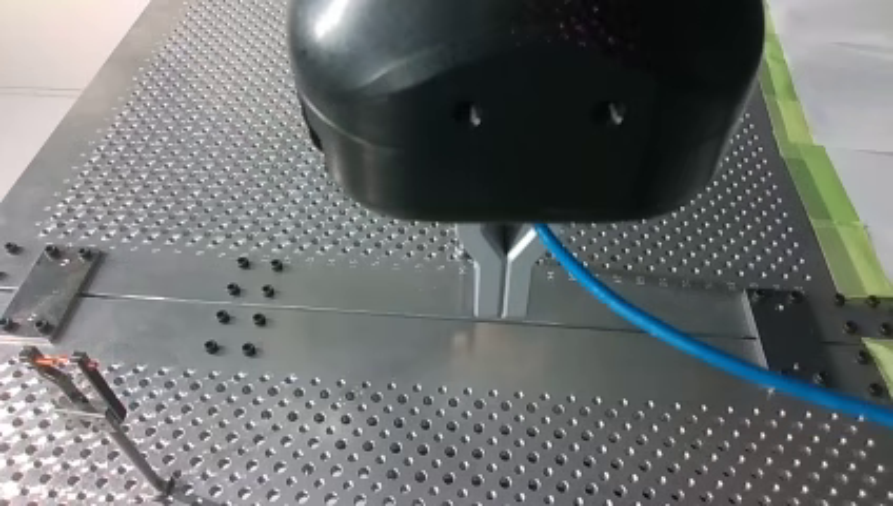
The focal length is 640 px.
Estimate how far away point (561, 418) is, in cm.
48.4
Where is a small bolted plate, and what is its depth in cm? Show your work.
Location: (45, 298)
Edges: (21, 340), (74, 246)
Apparent span = √((74 - 21)² + (340 - 246)²) = 108 px
Actual span ≈ 9.8 cm
Depth = focal length · actual span / apparent span = 640 · 9.8 / 108 = 58.1 cm
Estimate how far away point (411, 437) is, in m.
0.48
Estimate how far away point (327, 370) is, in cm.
50.7
